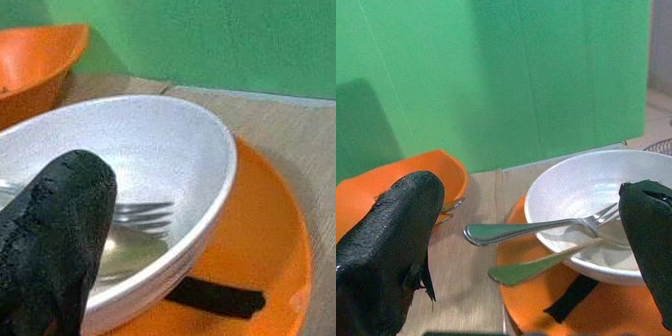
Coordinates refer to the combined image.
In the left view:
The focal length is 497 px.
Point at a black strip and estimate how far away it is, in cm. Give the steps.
Location: (212, 296)
Opposite edges: (212, 315), (218, 284)
Apparent size = √((218 − 212)² + (315 − 284)²) = 32 px
Actual size ≈ 1.5 cm
Distance = focal length × actual size ÷ apparent size = 497 × 1.5 ÷ 32 = 23.3 cm
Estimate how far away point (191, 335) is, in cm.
22.7
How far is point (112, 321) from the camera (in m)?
0.19
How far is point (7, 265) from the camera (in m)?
0.06
